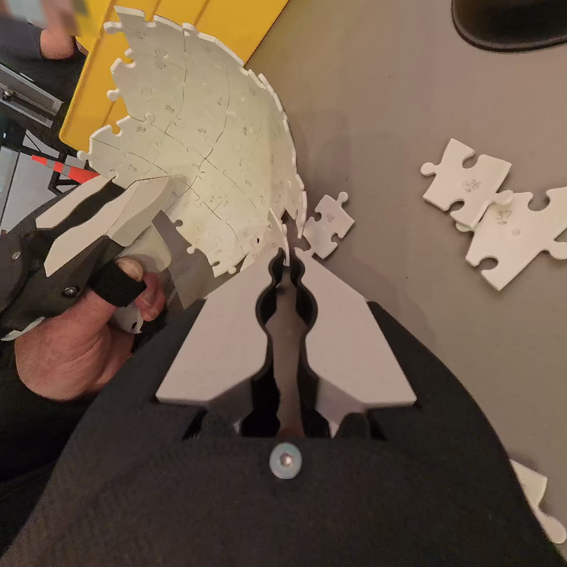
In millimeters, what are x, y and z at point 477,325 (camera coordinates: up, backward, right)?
(-15, -99, 72)

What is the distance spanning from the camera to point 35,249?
17.7 cm

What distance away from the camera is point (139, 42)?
0.13 metres

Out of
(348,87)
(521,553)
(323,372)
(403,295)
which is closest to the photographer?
(521,553)

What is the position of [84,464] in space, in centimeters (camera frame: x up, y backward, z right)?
(-3.5, -5.3, -3.8)

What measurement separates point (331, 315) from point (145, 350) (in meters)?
0.06

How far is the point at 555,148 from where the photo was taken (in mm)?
91

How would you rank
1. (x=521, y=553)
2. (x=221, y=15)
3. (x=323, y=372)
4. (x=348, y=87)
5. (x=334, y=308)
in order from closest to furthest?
(x=521, y=553)
(x=323, y=372)
(x=334, y=308)
(x=348, y=87)
(x=221, y=15)

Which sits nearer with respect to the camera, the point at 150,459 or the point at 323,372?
the point at 150,459

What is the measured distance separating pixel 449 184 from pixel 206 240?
153 millimetres

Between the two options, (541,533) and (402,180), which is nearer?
(541,533)

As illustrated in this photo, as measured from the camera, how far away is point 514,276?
9.2 cm

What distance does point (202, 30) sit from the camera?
20.7 cm

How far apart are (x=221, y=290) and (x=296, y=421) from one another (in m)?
0.09

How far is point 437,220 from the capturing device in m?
0.11

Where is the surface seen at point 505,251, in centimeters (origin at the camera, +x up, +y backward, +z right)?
(1.1, -9.4, 7.9)

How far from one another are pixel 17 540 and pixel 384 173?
162 millimetres

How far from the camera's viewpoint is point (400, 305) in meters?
0.12

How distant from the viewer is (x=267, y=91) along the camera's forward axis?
0.12m

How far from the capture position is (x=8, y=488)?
0.19 meters

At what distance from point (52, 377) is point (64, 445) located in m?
0.09

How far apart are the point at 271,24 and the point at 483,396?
29.8 cm
